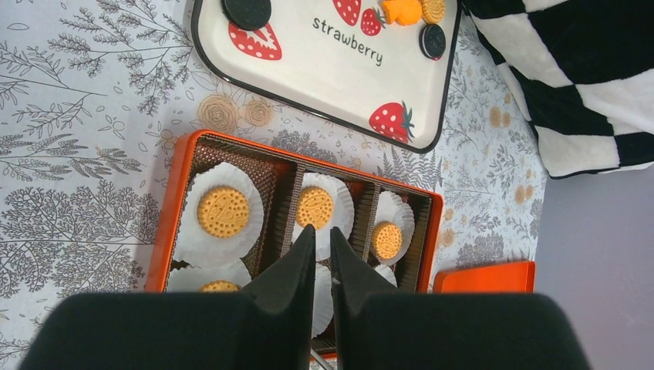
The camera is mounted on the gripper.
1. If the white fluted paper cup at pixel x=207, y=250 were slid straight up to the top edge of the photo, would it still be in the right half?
no
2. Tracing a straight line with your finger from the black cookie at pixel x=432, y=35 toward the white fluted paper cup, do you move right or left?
left
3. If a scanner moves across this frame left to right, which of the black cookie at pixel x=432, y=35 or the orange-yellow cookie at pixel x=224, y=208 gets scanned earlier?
the orange-yellow cookie
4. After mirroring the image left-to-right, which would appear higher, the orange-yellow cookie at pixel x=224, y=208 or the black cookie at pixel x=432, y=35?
the black cookie
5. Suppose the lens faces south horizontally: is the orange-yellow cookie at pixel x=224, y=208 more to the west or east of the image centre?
east
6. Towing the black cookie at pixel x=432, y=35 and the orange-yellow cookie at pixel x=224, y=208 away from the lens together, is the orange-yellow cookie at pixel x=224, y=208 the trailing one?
yes
